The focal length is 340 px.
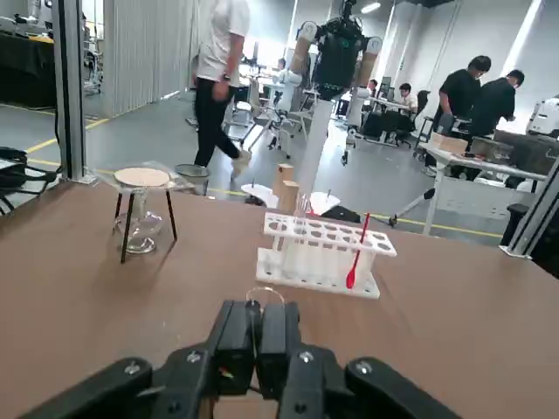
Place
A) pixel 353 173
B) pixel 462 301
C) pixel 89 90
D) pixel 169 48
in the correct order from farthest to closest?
pixel 169 48, pixel 89 90, pixel 353 173, pixel 462 301

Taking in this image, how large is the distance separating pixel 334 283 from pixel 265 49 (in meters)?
6.822

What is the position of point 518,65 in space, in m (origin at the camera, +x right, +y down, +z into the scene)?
(3.724, -2.325, 5.282)

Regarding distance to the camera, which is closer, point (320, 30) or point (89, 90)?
point (320, 30)

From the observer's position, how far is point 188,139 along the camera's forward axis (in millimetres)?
4177

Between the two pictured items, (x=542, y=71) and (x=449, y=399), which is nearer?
(x=449, y=399)

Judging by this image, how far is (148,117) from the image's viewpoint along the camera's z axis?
4.815 m

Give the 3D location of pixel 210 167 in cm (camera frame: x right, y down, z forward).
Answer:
(-72.5, -46.2, 339.8)

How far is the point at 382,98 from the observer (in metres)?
6.508

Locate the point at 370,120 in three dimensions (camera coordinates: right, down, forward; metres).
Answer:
(1.708, -1.799, 6.512)

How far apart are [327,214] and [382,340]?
1.795 meters

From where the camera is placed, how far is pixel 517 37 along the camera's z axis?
17.281 feet

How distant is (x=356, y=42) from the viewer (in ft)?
6.683

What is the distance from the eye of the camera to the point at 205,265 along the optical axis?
1.898 ft

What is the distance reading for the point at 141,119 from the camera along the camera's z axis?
15.372ft

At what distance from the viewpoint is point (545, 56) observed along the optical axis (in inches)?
193.65

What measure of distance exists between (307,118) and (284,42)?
7.457 ft

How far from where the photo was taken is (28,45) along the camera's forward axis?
3657mm

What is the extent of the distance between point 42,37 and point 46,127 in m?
1.477

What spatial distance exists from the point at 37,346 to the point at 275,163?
367.2 centimetres

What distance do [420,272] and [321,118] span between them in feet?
5.714

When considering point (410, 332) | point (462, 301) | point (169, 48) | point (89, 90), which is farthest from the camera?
point (169, 48)

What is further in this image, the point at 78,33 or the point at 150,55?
the point at 150,55
